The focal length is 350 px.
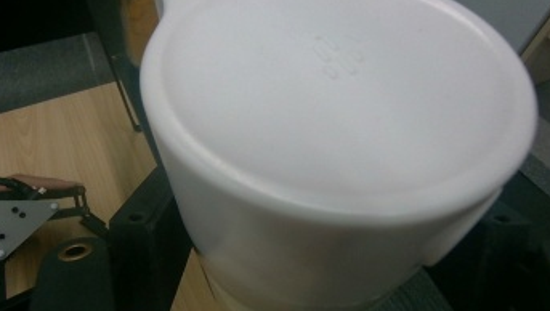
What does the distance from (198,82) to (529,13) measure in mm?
1581

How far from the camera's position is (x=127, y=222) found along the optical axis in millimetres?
72

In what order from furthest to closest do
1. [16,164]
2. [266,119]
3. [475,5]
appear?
[475,5]
[16,164]
[266,119]

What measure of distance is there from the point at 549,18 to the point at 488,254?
1.55m

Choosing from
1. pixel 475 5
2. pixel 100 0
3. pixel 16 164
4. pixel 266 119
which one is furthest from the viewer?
pixel 475 5

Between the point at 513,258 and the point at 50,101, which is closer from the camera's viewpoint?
the point at 513,258

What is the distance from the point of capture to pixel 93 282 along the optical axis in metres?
0.06

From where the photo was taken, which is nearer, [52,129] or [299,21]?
[299,21]

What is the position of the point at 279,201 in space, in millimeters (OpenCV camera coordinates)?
(1, 7, 50)

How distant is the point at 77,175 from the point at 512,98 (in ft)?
1.61

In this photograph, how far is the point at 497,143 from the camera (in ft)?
0.18

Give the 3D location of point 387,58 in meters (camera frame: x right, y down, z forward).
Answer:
(0.022, -0.019, 0.068)

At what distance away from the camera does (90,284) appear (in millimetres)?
60

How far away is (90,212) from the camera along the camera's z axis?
41.7cm

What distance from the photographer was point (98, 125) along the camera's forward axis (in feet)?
1.65

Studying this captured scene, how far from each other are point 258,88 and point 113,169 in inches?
17.62

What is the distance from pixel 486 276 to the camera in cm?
7.4

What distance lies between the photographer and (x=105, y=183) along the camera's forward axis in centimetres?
44.1

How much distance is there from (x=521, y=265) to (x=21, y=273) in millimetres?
451

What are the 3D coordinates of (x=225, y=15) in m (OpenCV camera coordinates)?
(-0.010, -0.029, 0.072)

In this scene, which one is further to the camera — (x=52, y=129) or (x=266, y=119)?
(x=52, y=129)

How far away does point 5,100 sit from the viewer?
4.425ft

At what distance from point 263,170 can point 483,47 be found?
0.169 ft
